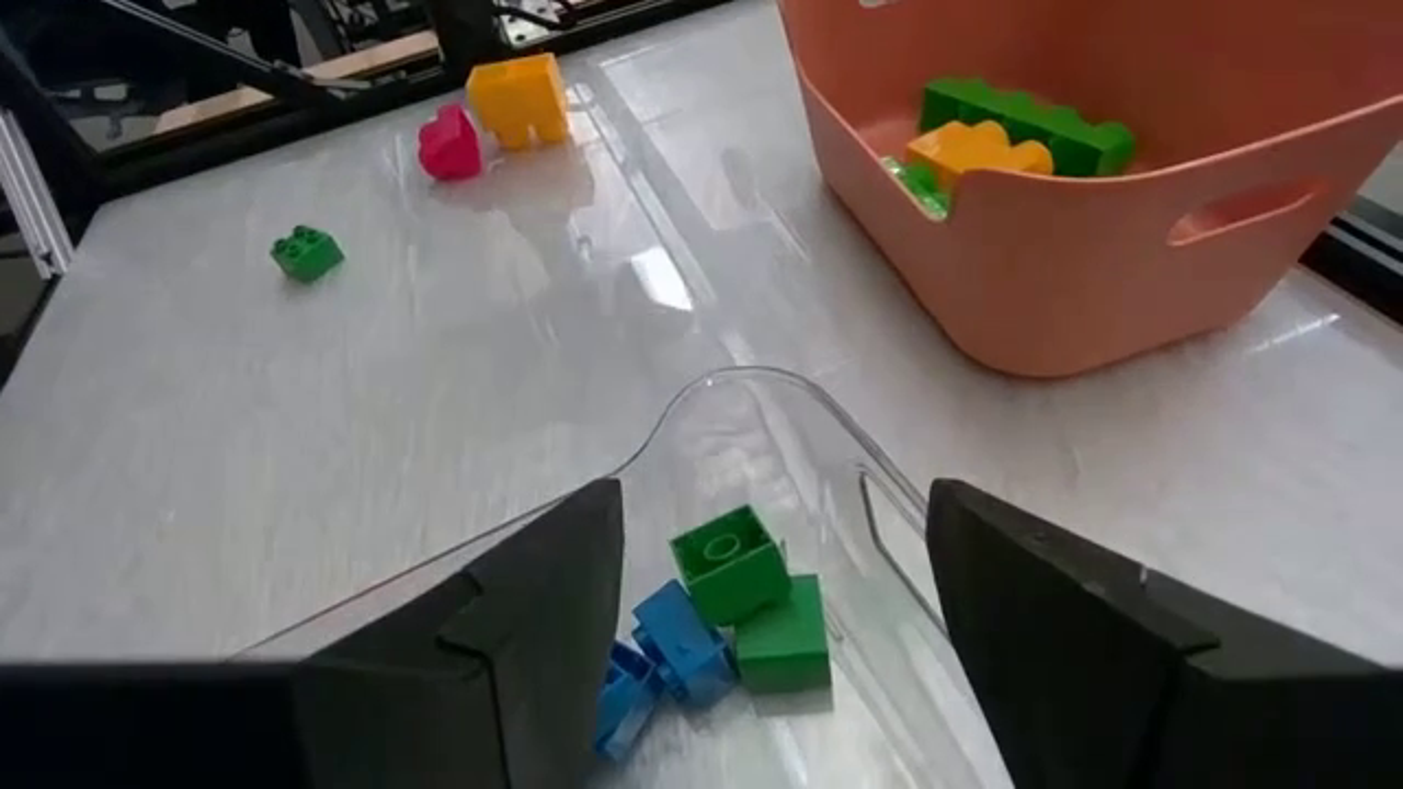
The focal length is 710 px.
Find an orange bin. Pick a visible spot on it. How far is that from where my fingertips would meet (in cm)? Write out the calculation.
Where the fingertips would meet: at (769, 518), depth: about 10.9 cm
Orange bin: at (1097, 198), depth: about 23.3 cm
Forward = object depth - fingertip depth = 23.3 - 10.9 = 12.4 cm
Right of the fingertips: about 12.0 cm
Down from the fingertips: about -8.4 cm
Total distance = sqrt(forward^2 + right^2 + down^2) = sqrt(12.4^2 + 12.0^2 + (-8.4)^2) = 19.2 cm
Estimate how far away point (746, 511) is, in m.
0.254
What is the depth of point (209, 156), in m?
0.655
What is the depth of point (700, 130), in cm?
53.6
